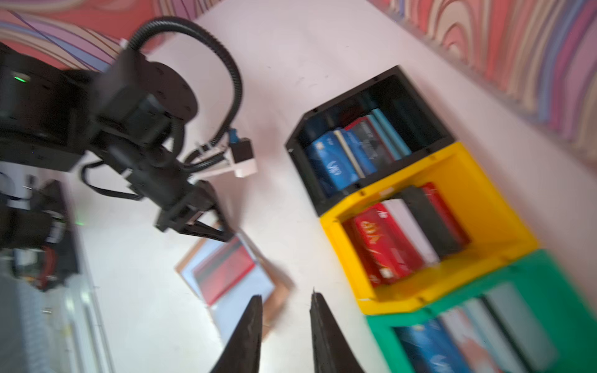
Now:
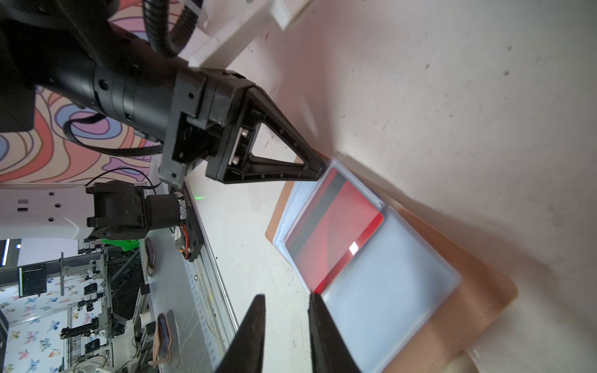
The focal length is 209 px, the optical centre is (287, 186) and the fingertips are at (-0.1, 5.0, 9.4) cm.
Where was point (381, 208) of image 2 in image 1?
[255, 260]
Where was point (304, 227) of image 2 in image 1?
[211, 266]
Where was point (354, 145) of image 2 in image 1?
[248, 228]
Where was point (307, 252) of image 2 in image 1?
[209, 280]
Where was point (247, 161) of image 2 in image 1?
[192, 223]
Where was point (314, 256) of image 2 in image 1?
[213, 282]
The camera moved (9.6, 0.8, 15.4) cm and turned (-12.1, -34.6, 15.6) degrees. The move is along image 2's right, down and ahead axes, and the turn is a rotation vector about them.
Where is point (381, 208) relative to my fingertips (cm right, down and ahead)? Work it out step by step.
In image 1: (255, 260)
Lens distortion: small, but non-square pixels can throw off triangulation
Estimated depth ≈ 13.0 cm
Right of the camera = (x − centre x) × depth / focal length = (381 − 287) × 13.0 / 209 = 5.8 cm
Down from the camera = (y − centre y) × depth / focal length = (208 − 186) × 13.0 / 209 = 1.4 cm
Offset = (right, down, depth) − fingertips = (5.8, 1.4, 13.0) − (-0.1, 5.0, 9.4) = (5.9, -3.6, 3.6) cm
Between the fingers? no
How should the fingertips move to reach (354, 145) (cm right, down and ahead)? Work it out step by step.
In image 1: (248, 228)
Lens distortion: small
With the camera's turn undone = (248, 228) rotated by (12.1, 34.6, -15.6) degrees = (386, 175)
Shift in x = 386 − 354 = 32 px
Pixels from centre = 386 − 287 = 99 px
Depth = (focal length × move right − pixels from centre × move ahead) / shift = (209 × 9.6 − 99 × 15.4) / 32 = (2006.4 − 1524.6) / 32 = 481.8 / 32 = 15.1 cm
Right of the camera ≈ 4.8 cm
Down from the camera ≈ -2.8 cm
Offset = (right, down, depth) − fingertips = (4.8, -2.8, 15.1) − (-0.1, 5.0, 9.4) = (4.9, -7.8, 5.7) cm
Between the fingers? no
